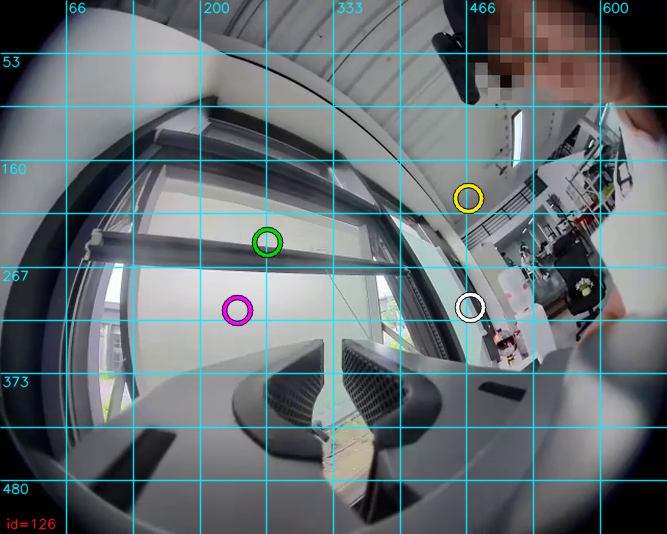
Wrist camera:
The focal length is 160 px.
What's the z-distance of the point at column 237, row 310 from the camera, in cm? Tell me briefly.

Roughly 36 centimeters from the viewpoint.

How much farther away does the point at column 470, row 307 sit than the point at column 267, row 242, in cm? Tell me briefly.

104 centimeters more distance.

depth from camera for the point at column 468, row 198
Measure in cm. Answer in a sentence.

That's 250 centimeters.

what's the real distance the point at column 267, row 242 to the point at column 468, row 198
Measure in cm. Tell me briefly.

About 386 centimeters.

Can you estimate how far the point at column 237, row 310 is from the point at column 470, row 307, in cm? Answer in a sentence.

I get 226 centimeters.

